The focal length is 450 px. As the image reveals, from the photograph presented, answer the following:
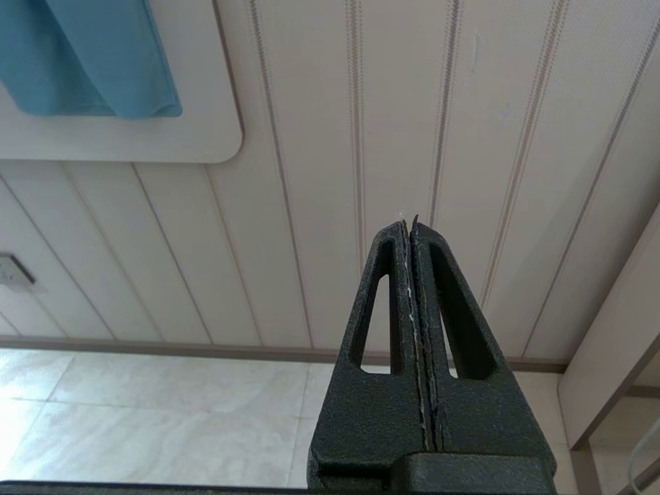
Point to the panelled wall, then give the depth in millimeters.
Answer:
(339, 138), 580 millimeters

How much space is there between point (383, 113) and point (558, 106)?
207 millimetres

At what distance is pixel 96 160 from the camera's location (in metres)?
0.652

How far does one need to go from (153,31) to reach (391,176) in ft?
1.067

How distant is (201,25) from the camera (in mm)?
489

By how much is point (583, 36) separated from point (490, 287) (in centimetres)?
43.0

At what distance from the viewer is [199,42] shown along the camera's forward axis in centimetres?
50.3

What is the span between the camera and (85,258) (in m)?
0.866

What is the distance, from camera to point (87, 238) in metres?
0.818

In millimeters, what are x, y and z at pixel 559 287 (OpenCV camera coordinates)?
(400, 70, 742)

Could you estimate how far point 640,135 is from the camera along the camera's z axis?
1.674 ft

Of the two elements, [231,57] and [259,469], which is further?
[259,469]

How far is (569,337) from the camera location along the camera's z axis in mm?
851

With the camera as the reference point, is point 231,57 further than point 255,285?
No

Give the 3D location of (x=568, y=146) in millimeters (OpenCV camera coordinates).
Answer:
(301, -127, 538)

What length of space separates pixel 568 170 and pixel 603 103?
0.320 ft

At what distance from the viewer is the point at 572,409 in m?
0.864
